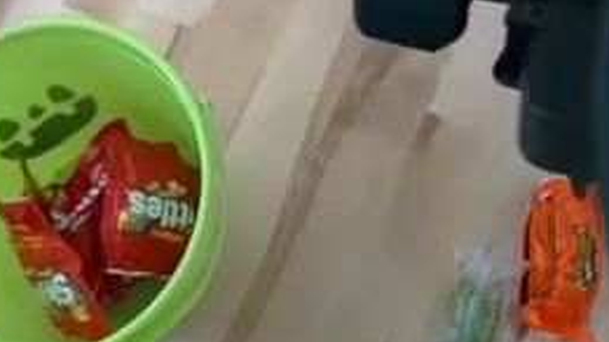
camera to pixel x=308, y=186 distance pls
approximately 41 centimeters

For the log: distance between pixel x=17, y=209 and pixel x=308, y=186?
approximately 15 centimeters

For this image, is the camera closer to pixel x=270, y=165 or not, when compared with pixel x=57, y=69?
no

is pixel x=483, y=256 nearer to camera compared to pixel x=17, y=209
no

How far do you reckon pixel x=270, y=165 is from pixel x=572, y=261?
approximately 15 centimeters

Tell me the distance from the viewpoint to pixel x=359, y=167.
approximately 41 centimeters

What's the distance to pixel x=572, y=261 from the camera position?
approximately 37 centimeters

